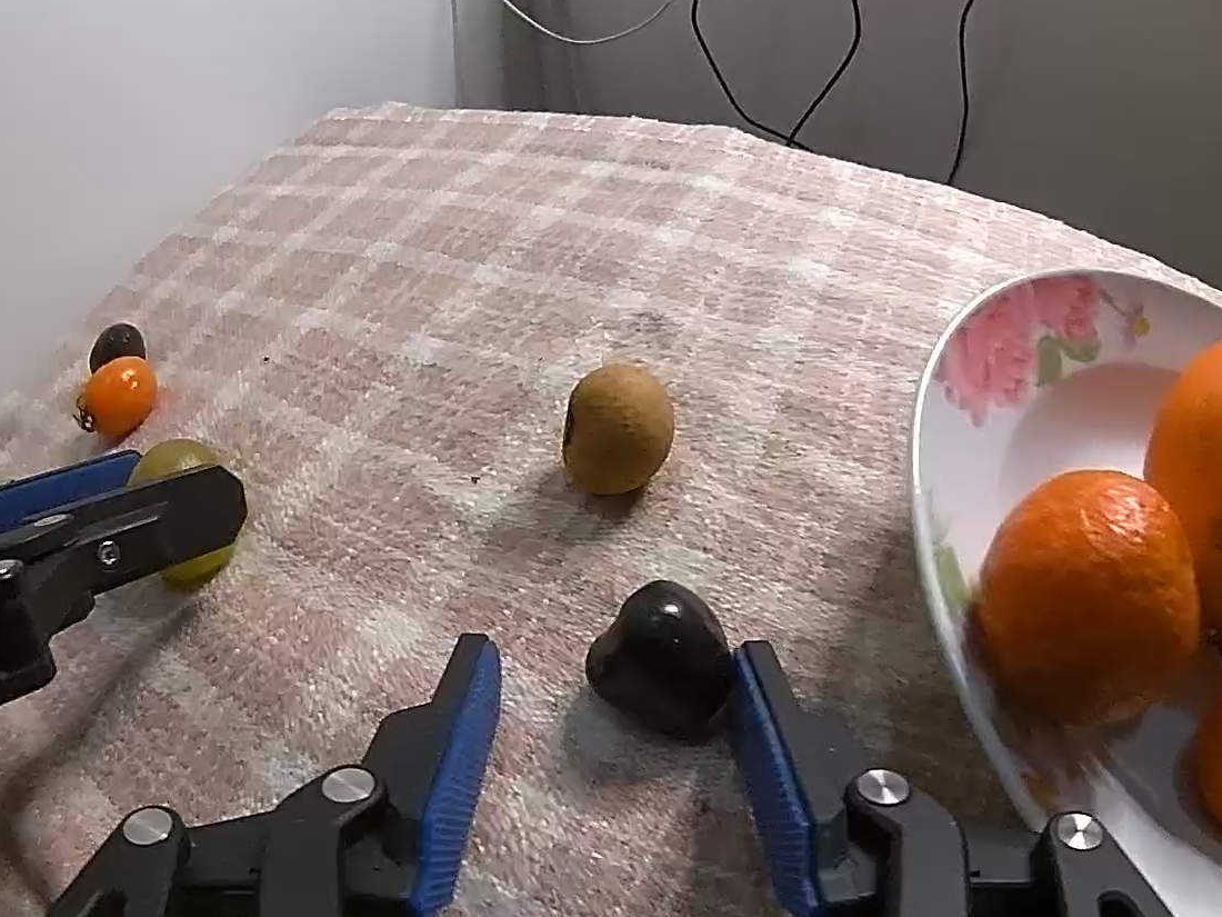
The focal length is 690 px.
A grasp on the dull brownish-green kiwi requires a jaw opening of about 2.4 cm.
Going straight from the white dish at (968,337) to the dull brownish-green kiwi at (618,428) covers 8.0 cm.
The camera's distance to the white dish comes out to 13.3 cm.
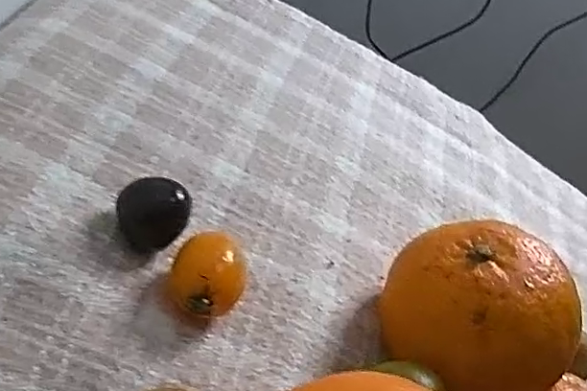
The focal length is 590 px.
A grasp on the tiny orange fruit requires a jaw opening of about 2.7 cm.
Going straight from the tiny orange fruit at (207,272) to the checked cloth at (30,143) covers 8.3 cm.
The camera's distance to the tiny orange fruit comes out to 17.0 cm.
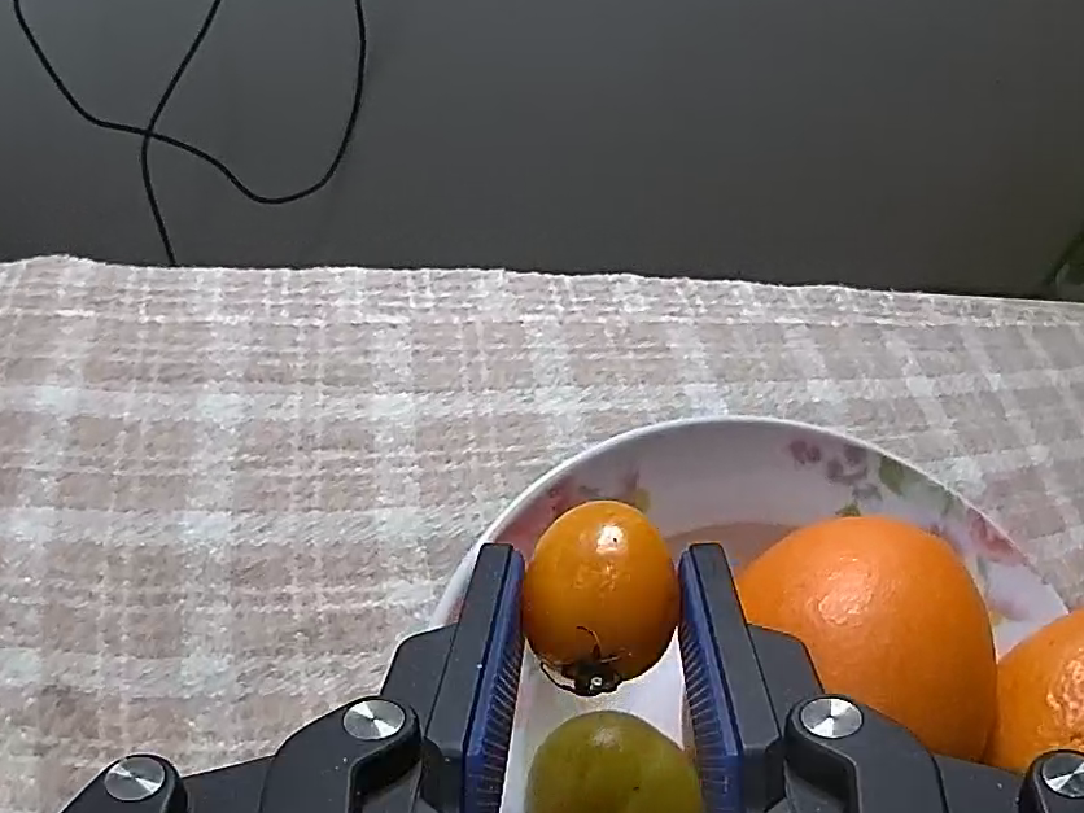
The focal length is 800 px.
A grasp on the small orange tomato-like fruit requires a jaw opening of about 2.3 cm.
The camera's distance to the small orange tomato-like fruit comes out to 10.7 cm.
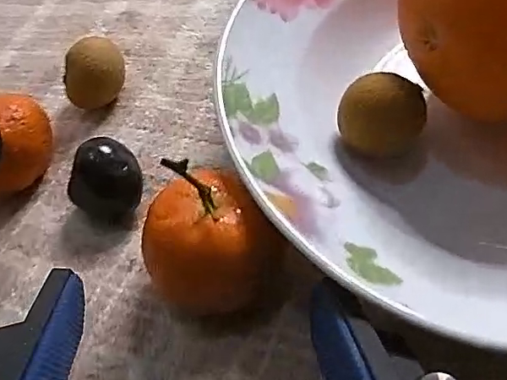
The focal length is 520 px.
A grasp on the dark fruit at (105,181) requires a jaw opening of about 2.4 cm.
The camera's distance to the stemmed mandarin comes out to 11.9 cm.
